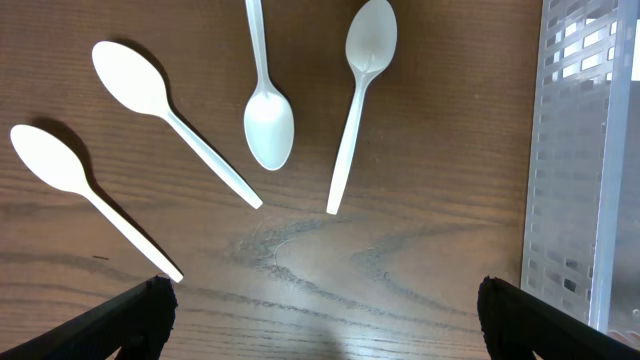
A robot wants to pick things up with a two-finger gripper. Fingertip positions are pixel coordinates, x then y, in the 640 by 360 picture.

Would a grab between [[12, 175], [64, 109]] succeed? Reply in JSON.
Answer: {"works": true}

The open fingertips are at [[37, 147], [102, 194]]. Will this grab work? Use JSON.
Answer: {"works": false, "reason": "finger_hits_object"}

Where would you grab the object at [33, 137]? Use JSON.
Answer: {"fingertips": [[34, 185], [79, 135]]}

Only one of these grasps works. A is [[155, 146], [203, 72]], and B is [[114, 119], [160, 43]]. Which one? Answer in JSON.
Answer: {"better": "B", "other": "slips"}

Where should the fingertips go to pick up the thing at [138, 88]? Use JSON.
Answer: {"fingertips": [[119, 117], [156, 47]]}

